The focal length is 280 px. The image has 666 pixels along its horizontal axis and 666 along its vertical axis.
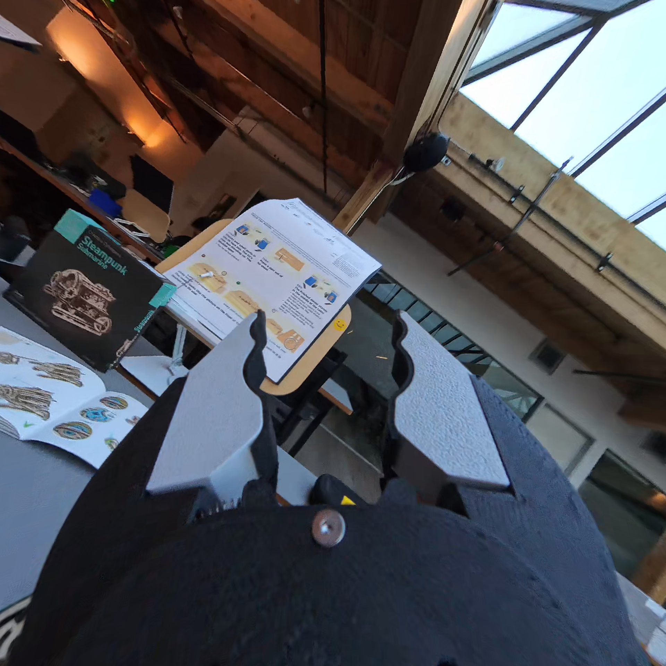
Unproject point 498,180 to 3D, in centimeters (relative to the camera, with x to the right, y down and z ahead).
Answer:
(173.9, -159.8, 292.8)

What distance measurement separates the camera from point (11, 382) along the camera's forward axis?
29.7 cm

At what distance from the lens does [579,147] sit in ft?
9.765

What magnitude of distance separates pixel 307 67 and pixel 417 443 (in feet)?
13.403

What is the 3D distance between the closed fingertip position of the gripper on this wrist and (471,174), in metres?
3.551

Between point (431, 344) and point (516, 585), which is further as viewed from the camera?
point (431, 344)

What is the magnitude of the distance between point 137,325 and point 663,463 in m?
6.729

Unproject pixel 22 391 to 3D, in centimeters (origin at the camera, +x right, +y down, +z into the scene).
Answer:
(-32.8, 6.2, 29.5)

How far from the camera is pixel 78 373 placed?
0.373m

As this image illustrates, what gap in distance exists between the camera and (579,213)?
9.713ft

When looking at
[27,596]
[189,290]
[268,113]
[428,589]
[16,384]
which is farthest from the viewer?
[268,113]

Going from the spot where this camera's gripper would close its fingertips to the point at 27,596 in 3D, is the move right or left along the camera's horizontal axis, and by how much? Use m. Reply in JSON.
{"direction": "left", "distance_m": 0.198}

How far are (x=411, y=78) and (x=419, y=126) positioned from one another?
51.8cm

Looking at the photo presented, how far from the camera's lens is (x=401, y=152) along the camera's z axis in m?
2.767

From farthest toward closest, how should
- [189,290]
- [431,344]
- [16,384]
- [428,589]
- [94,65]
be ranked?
1. [94,65]
2. [189,290]
3. [16,384]
4. [431,344]
5. [428,589]

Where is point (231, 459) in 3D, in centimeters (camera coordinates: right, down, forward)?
(-2.4, 2.9, 6.5)

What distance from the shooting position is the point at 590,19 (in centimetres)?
230.7

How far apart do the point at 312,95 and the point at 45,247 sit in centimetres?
439.2

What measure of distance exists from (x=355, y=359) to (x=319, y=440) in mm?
1331

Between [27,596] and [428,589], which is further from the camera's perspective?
[27,596]

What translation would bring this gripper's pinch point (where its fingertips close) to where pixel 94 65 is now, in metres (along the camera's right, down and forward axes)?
(-4.129, -4.628, 4.687)

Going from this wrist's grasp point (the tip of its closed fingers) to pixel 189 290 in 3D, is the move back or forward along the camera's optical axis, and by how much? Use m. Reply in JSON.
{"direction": "forward", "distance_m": 0.347}

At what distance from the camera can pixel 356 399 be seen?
4.314 metres

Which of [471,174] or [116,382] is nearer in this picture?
[116,382]

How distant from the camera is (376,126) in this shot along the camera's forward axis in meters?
2.958

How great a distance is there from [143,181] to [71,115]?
5.432 metres

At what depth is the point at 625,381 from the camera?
4179 mm
